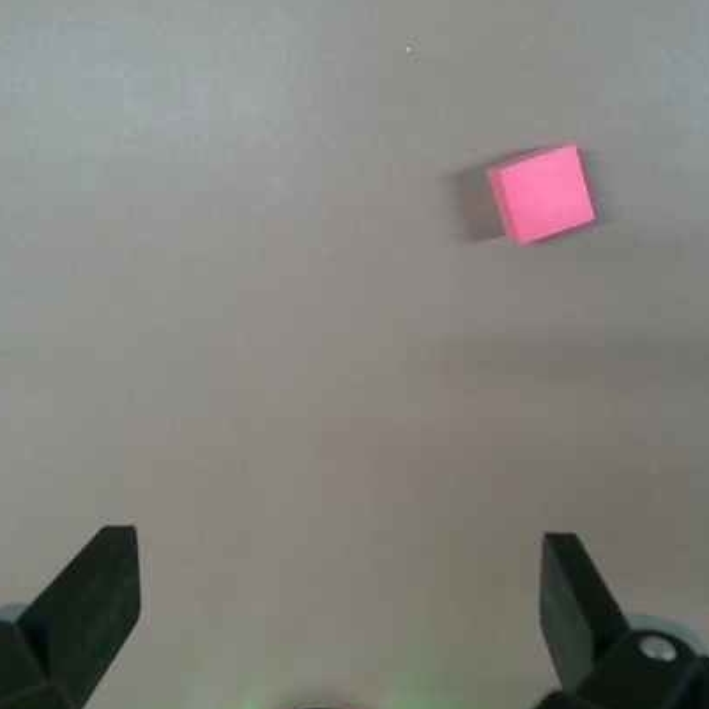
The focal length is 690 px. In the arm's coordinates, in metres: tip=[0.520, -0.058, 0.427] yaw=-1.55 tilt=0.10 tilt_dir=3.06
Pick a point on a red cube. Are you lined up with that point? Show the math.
Red cube: at (541, 193)
Where the gripper would land: (377, 291)
Offset right in the image ≈ 0.126 m
Offset up in the image ≈ 0.082 m
Image right, in the arm's axes = (cos(yaw), sin(yaw)) = (cos(-1.55), sin(-1.55)) = (0.021, -1.000)
Image up, in the arm's axes = (-sin(yaw), cos(yaw)) = (1.000, 0.021)
Move = offset right × image right + offset up × image up = 0.126 × (0.021, -1.000) + 0.082 × (1.000, 0.021) = (0.085, -0.124) m
Target = tip + move = (0.520, -0.058) + (0.085, -0.124) = (0.605, -0.182) m
Distance to move = √(0.085² + (-0.124)²) = 0.150 m
Lined up (within 0.02 m)? 0.150 ≥ 0.02, so no
